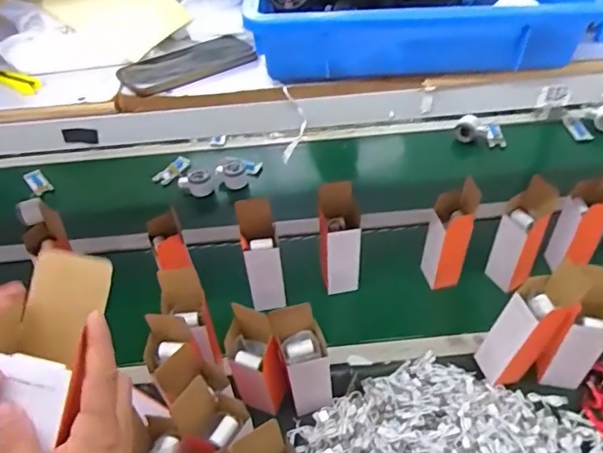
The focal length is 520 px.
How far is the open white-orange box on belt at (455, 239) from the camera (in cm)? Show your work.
Edge pixels: (468, 175), (439, 289)
Physical size ≈ 22.9 cm
Size in pixels = √((468 − 439)² + (289 − 175)²) = 118 px
Distance from the camera = focal length × physical size / size in pixels = 520 × 22.9 / 118 = 100.9 cm
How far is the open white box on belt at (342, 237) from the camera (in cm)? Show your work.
Edge pixels: (337, 181), (342, 293)
Physical size ≈ 21.5 cm
Size in pixels = √((342 − 337)² + (293 − 181)²) = 112 px
Distance from the camera = focal length × physical size / size in pixels = 520 × 21.5 / 112 = 99.8 cm
